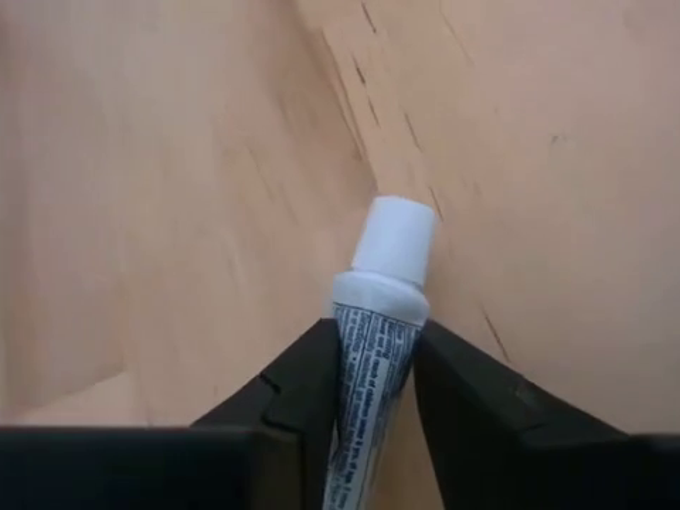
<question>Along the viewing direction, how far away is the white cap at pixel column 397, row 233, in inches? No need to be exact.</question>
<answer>4 in</answer>
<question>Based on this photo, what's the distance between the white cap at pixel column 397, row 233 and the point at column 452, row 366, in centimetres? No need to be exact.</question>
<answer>3 cm</answer>
